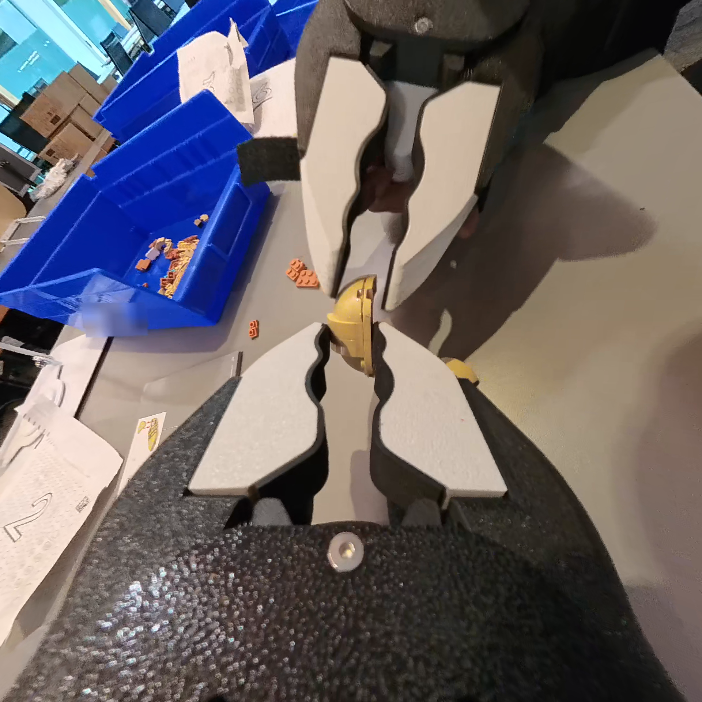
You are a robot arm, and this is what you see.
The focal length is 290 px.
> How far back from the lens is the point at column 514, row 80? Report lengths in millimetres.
112
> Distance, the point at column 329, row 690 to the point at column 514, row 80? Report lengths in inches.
6.9
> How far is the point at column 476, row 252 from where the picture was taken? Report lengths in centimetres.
19.1
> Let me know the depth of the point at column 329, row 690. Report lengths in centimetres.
3.6
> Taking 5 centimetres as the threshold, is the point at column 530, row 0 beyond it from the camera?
yes
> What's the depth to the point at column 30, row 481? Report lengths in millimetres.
314
